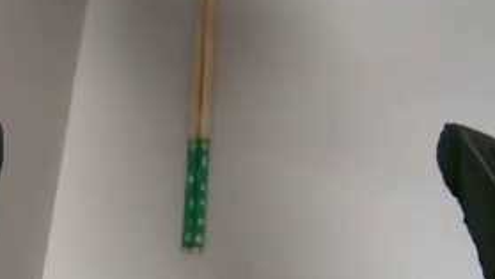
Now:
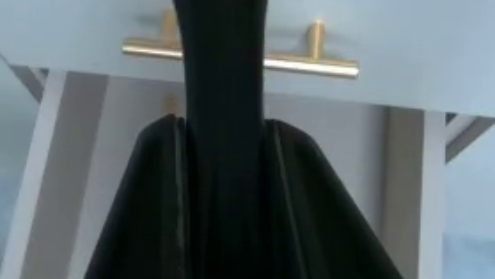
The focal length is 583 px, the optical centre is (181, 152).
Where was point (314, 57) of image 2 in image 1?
out of view
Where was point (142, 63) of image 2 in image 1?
out of view
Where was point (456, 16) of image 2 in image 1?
out of view
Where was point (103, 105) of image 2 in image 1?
out of view
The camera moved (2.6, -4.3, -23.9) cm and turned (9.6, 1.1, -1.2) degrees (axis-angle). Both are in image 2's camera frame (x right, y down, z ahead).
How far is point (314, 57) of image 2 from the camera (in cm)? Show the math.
In image 1: out of view, so can't triangulate
Depth by eye ≈ 39.0 cm
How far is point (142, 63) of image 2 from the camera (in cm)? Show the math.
In image 1: out of view, so can't triangulate
Depth by eye ≈ 46.2 cm
